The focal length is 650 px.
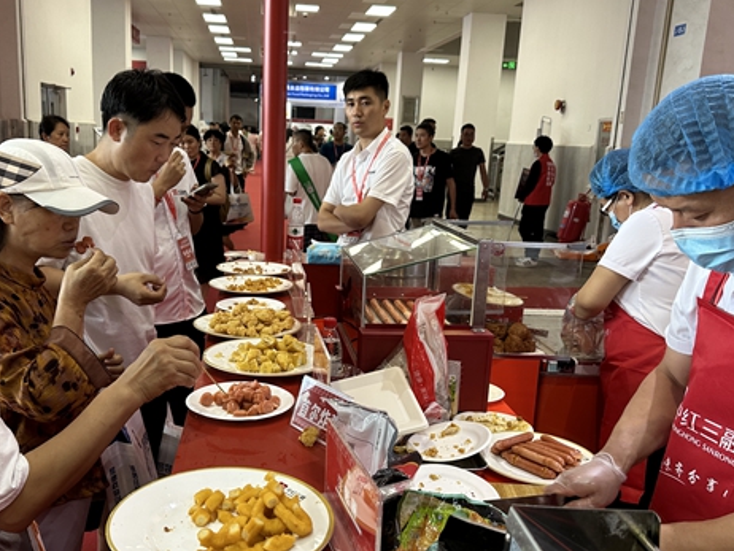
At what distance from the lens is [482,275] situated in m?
2.32

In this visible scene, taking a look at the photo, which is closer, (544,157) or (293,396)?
(293,396)

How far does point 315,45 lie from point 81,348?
21.2m

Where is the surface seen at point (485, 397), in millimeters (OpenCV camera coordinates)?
(403, 421, 2242)

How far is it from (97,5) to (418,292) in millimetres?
14401

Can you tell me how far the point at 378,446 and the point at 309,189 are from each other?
4.33m

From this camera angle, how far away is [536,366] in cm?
309

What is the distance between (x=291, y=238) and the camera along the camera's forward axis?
187 inches

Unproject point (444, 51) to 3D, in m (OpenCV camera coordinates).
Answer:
(2.38, -6.98, 21.05)

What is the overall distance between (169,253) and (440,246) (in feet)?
4.59

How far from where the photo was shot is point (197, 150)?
5.75m

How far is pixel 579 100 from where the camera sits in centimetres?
1031

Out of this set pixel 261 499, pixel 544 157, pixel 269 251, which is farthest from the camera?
pixel 544 157

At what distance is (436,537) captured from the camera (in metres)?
1.09

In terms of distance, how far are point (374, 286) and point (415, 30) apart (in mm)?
16345

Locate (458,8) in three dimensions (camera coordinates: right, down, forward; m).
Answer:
(1.92, -5.66, 14.41)

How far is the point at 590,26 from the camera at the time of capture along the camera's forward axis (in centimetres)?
984

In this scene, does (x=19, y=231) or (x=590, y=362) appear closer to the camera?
(x=19, y=231)

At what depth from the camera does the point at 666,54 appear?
8.17 metres

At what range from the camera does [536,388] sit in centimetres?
314

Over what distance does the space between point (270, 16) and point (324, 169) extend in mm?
2725

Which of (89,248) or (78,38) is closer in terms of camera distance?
(89,248)

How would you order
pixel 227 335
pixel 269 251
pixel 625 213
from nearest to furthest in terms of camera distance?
pixel 227 335 → pixel 625 213 → pixel 269 251
